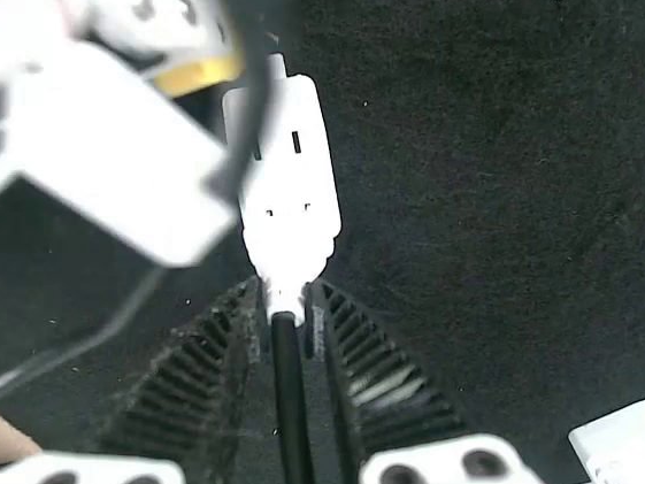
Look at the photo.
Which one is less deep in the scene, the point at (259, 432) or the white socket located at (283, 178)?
The white socket located at (283, 178) is closer to the camera.
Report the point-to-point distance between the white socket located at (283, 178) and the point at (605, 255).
Looks like 13.2 cm.
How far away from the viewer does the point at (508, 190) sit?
About 18.6 cm.
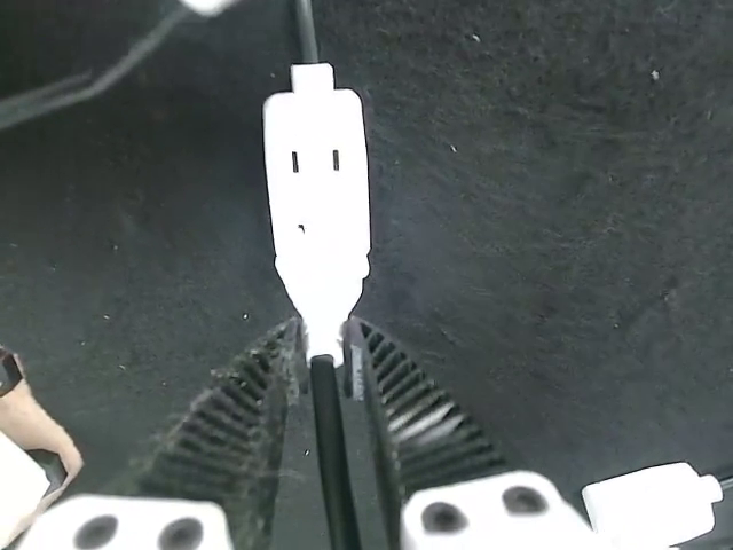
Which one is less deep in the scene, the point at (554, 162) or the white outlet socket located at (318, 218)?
The white outlet socket located at (318, 218) is closer to the camera.
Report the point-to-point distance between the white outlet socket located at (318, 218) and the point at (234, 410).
Looks like 6.2 cm.
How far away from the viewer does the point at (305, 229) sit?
About 14.5 cm.
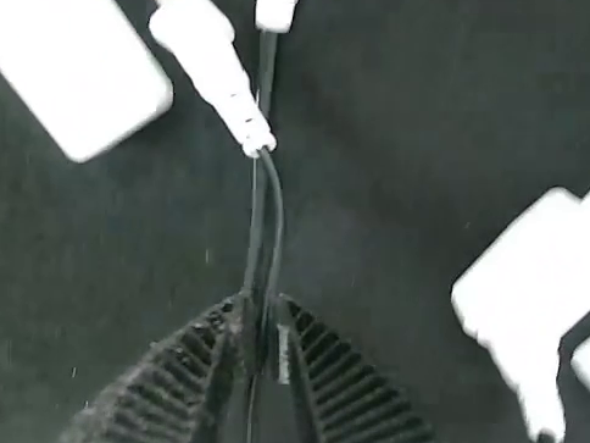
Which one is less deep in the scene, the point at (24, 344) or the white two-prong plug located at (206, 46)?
The white two-prong plug located at (206, 46) is closer to the camera.
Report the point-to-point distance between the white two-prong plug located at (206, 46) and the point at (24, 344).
Looks like 12.4 cm.
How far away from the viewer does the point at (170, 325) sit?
About 19.2 cm.
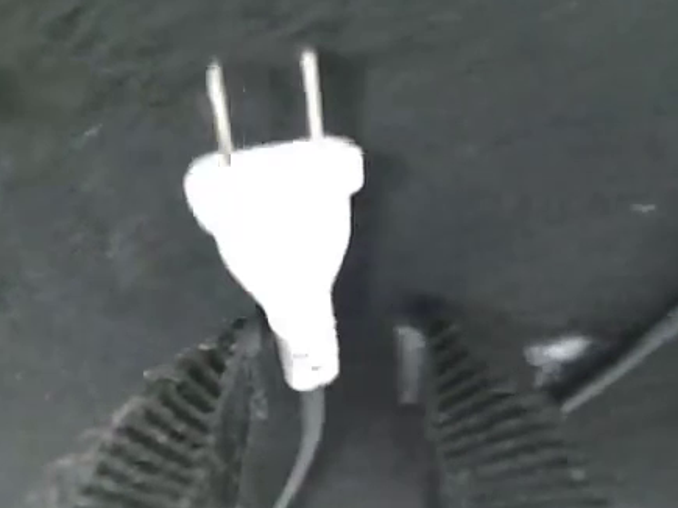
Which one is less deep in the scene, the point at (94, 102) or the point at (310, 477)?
The point at (94, 102) is closer to the camera.
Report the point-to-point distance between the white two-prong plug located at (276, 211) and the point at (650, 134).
Looks like 5.5 cm.
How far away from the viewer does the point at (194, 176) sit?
About 10.3 cm.
